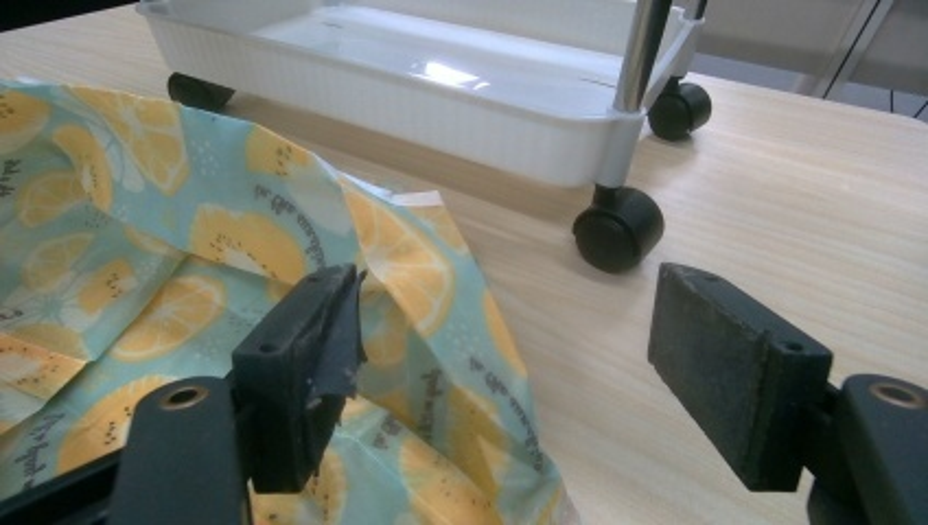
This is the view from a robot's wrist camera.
Measure the width of the black caster at (618,230) from the image. Answer in a sentence.
To grasp the black caster at (618,230), the gripper must open about 3.6 centimeters.
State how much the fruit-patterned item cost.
The photo doesn't show its price, so I can't tell.
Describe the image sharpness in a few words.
Slightly soft and grainy.
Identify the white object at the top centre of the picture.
It is a white tray with ribbed sides, forming the bottom of a small wheeled cart.
